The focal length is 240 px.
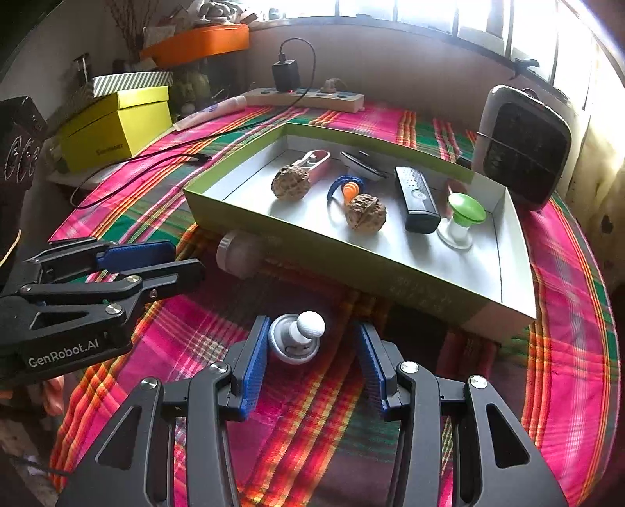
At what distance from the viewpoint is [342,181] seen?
181 millimetres

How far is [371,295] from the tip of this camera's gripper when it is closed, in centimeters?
3.9

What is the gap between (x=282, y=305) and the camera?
0.136m

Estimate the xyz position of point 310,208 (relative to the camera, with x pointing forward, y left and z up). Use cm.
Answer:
(18.7, 0.0, 4.3)

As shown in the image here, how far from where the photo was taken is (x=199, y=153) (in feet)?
0.836

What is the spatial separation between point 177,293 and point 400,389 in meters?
0.115

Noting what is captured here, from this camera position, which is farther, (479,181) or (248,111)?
(248,111)

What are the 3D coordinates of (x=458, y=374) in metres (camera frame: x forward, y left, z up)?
(0.105, -0.082, -0.063)

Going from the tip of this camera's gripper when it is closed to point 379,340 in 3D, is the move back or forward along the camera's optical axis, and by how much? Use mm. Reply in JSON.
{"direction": "back", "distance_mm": 34}

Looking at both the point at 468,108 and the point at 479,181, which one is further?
the point at 468,108

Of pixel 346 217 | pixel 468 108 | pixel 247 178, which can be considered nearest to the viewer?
pixel 346 217

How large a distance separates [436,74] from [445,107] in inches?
3.29

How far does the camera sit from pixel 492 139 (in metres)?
0.177

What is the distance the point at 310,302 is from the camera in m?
0.137

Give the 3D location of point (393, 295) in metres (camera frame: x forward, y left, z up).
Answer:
(0.127, -0.046, -0.019)

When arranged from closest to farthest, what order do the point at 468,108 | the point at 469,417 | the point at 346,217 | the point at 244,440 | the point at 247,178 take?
the point at 469,417, the point at 244,440, the point at 346,217, the point at 247,178, the point at 468,108

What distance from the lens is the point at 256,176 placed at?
21.8 cm

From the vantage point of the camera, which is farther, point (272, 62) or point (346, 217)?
point (272, 62)

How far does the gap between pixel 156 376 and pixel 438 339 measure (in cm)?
16.2

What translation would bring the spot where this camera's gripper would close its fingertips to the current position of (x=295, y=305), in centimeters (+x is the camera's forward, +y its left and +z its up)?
(0.6, 0.9, 1.1)

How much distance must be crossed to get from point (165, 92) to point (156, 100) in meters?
0.034

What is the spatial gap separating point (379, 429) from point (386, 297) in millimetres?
73

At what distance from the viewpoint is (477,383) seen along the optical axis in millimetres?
61

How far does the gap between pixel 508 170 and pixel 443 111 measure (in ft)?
1.121

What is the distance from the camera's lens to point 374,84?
431mm

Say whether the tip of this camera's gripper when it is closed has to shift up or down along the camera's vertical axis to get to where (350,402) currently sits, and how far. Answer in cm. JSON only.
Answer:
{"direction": "down", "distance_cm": 3.2}

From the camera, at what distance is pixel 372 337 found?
9.8 cm
